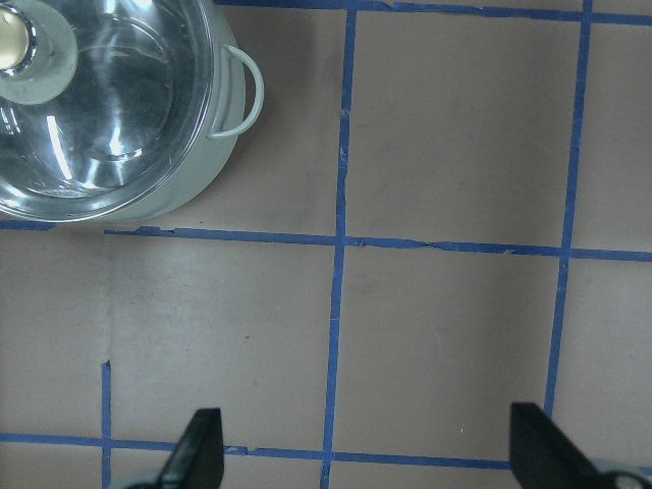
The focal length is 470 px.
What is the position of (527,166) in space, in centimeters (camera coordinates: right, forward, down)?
(20.4, 48.3, -8.1)

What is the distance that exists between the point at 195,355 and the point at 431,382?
25.5 centimetres

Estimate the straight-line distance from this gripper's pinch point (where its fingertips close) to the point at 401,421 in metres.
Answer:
0.382

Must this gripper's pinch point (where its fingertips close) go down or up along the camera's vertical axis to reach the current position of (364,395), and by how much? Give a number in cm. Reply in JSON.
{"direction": "down", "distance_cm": 10.4}

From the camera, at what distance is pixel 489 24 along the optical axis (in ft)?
1.535

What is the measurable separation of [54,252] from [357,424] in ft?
1.213

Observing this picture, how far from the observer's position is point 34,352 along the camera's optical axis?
506 millimetres

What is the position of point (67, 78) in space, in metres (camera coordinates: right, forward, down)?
(-0.174, 0.316, -0.112)

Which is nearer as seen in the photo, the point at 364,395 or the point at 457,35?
the point at 457,35

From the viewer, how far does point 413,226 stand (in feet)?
1.608

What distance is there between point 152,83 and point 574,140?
0.409 metres

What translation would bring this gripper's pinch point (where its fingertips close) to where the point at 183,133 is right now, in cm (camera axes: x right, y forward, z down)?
(-11.9, 19.1, -14.1)

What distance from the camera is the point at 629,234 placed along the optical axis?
1.606 ft

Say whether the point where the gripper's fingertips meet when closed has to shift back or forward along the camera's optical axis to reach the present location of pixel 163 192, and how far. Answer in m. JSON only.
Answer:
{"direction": "forward", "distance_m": 0.211}

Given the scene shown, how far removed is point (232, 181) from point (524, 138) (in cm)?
30.0

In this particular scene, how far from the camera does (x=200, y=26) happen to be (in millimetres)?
350

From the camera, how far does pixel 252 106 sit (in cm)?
47.5

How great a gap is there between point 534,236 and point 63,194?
0.440 meters

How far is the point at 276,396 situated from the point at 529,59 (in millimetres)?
435

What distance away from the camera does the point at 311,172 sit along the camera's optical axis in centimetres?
48.5

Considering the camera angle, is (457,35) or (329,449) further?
(329,449)

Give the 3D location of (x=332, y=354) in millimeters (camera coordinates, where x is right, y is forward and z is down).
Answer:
(6, 505, 115)

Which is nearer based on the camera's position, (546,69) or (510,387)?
(546,69)

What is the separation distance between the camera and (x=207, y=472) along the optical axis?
0.128 metres

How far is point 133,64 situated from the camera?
40.3 centimetres
